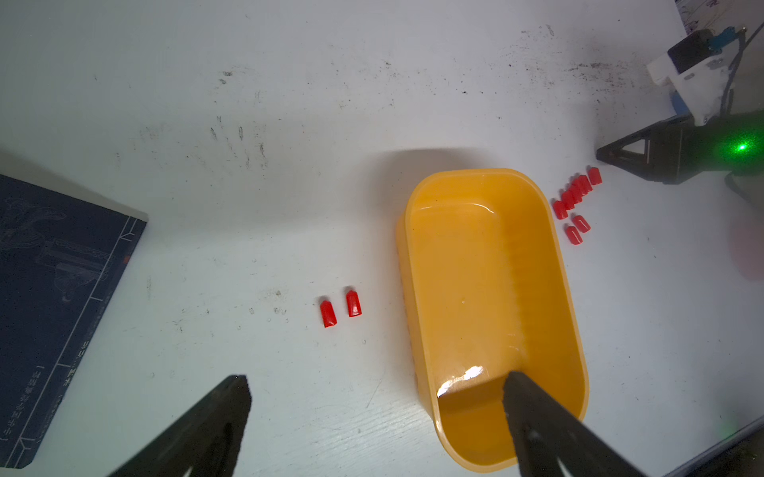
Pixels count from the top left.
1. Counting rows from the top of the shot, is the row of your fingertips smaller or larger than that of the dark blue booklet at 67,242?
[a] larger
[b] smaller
a
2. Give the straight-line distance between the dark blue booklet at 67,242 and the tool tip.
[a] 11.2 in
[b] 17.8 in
a
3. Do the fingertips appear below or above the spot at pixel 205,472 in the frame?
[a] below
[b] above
b
